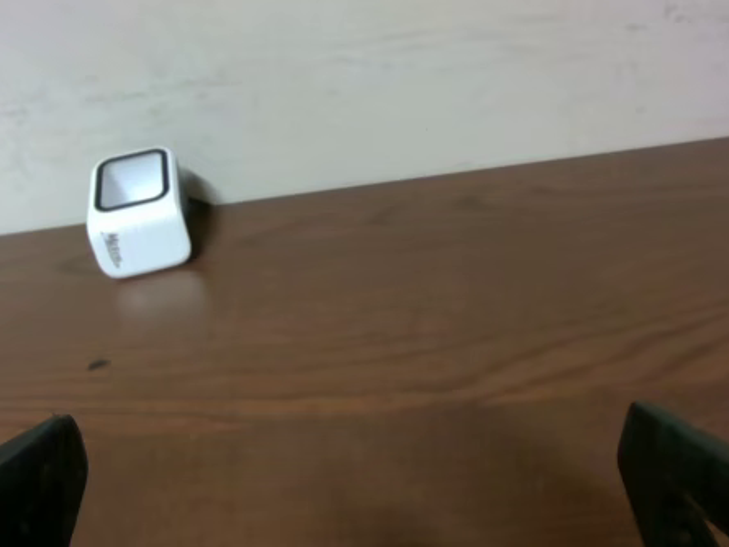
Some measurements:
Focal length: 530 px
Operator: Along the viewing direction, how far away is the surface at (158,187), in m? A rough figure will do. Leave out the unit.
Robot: 0.50
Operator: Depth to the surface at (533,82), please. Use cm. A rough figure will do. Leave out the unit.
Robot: 55
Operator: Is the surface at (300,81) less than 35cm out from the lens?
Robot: no
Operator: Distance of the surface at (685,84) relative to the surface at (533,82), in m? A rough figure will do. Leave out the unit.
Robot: 0.16
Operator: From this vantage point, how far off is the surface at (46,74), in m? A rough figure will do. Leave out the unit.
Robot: 0.54
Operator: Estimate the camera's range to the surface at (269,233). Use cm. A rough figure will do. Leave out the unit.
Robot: 54
